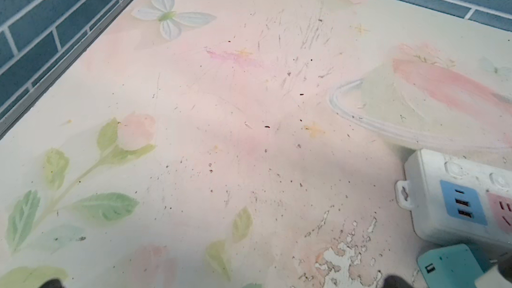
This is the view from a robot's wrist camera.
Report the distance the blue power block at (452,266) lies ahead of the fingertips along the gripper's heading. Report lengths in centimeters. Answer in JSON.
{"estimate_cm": 10.8}
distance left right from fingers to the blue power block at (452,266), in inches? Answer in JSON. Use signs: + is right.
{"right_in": 7.3}
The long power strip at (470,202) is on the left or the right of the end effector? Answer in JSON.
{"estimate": "right"}
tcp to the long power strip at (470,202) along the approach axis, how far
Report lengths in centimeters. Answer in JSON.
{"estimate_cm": 15.5}
